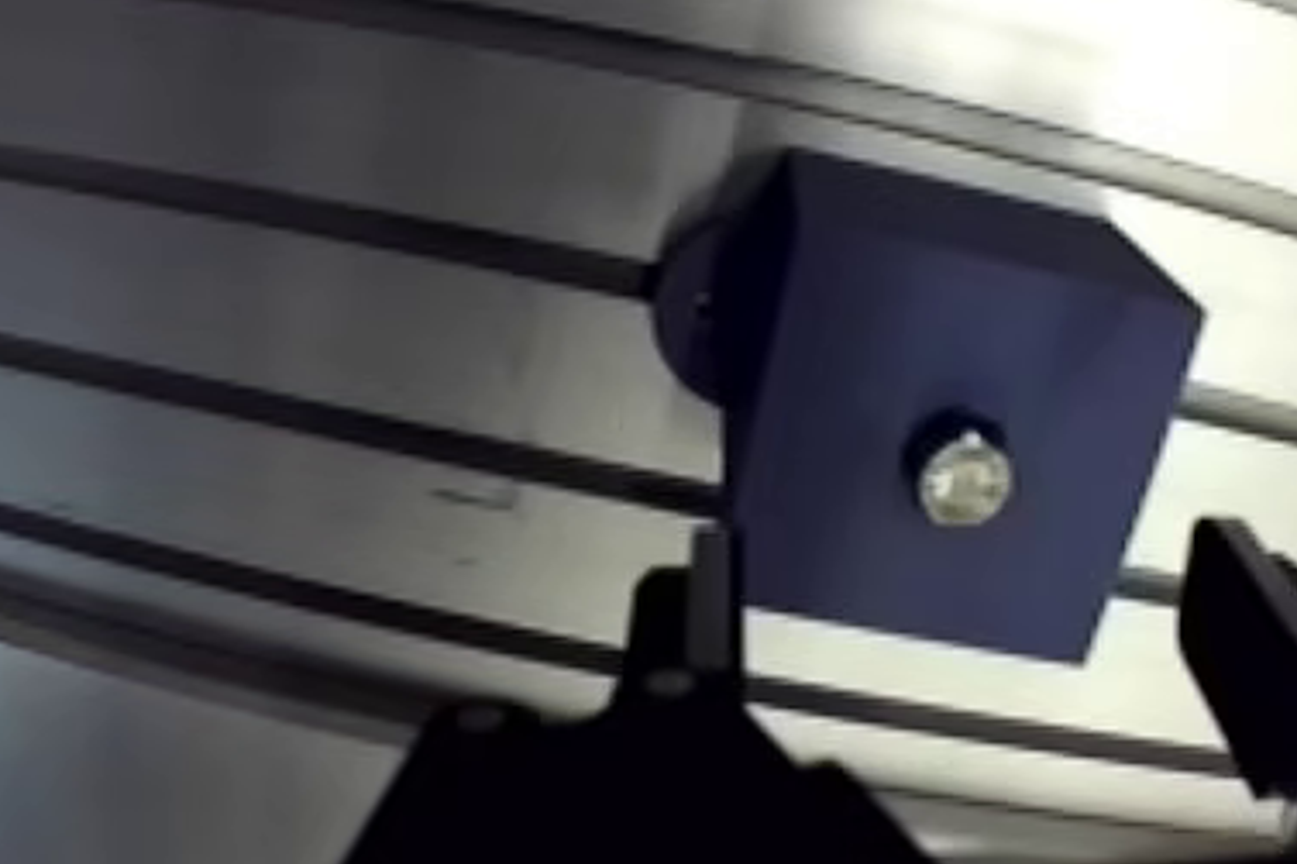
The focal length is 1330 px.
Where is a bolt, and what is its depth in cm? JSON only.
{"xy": [965, 483], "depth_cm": 22.6}
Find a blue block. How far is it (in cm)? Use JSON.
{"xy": [958, 407], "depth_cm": 22.9}
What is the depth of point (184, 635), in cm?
33.6
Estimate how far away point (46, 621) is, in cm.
32.9
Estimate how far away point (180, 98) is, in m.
0.279
